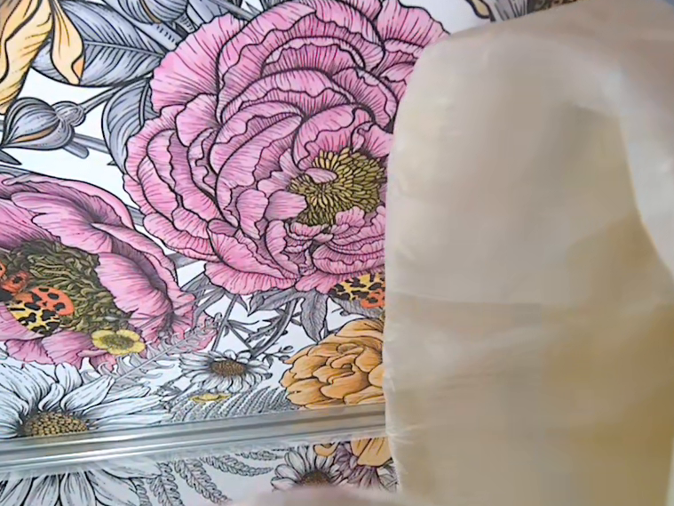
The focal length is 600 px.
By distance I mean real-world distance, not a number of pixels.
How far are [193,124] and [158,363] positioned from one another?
36.4 cm

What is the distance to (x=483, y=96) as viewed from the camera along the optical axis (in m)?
0.295

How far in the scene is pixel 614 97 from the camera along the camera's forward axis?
0.473 ft

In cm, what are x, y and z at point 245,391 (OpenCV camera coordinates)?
(-13.3, 19.1, 84.8)

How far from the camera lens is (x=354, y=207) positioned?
0.596m

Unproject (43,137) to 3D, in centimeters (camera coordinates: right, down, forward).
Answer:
(-23.5, -8.4, 48.6)

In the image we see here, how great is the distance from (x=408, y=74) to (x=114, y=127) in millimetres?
239

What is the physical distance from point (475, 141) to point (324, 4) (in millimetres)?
182

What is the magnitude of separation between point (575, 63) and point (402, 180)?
0.586 ft

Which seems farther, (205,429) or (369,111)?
(205,429)

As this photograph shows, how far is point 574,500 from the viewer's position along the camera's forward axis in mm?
334

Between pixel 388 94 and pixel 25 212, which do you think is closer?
pixel 388 94

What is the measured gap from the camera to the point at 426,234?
34.3 centimetres

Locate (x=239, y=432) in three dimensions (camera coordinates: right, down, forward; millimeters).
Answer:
(-152, 264, 905)

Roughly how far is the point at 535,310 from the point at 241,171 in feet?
0.963

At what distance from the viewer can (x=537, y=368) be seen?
1.209ft

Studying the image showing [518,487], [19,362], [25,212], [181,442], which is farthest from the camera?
[181,442]

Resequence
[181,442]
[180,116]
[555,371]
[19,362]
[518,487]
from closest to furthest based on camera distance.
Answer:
1. [518,487]
2. [555,371]
3. [180,116]
4. [19,362]
5. [181,442]

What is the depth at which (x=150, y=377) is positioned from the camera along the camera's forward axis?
0.779 m

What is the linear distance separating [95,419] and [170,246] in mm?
384

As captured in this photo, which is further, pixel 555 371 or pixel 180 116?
pixel 180 116

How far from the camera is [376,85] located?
49.4 centimetres

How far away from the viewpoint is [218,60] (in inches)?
18.08
